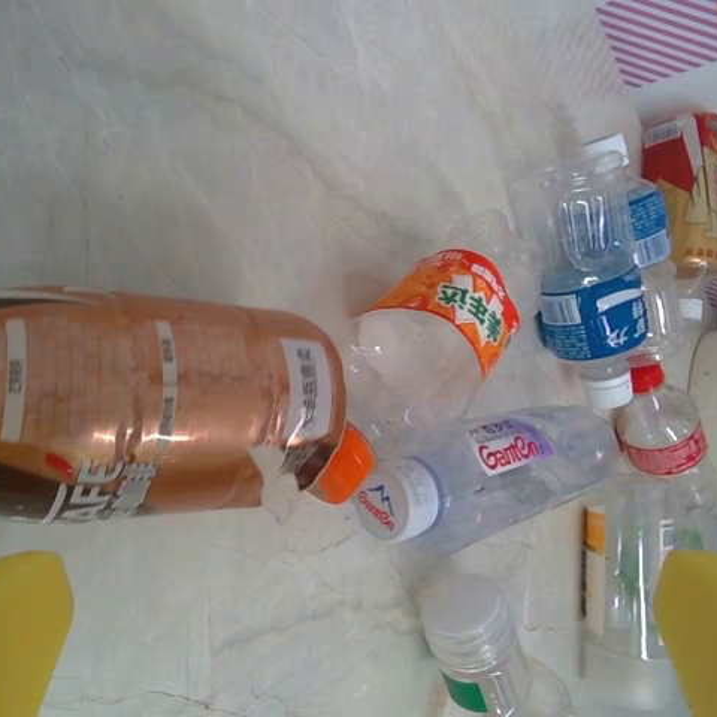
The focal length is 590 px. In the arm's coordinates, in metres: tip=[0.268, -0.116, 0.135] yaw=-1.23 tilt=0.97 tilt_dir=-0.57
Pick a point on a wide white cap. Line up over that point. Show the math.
Wide white cap: at (629, 683)
Where the gripper would land: (134, 524)
Error right in the image: about 0.362 m
Error up in the image: about -0.163 m
Image right, in the arm's axes = (cos(yaw), sin(yaw)) = (cos(-1.23), sin(-1.23)) = (0.334, -0.942)
Image up, in the arm's axes = (-sin(yaw), cos(yaw)) = (0.942, 0.334)
Move = error right * image right + error up * image up = 0.362 * (0.334, -0.942) + (-0.163) * (0.942, 0.334) = (-0.033, -0.395) m
New position = tip + move = (0.268, -0.116) + (-0.033, -0.395) = (0.235, -0.511) m
Length of the move = sqrt((-0.033)^2 + (-0.395)^2) = 0.396 m
Already lined up (within 0.02 m)? 0.396 >= 0.02, so no
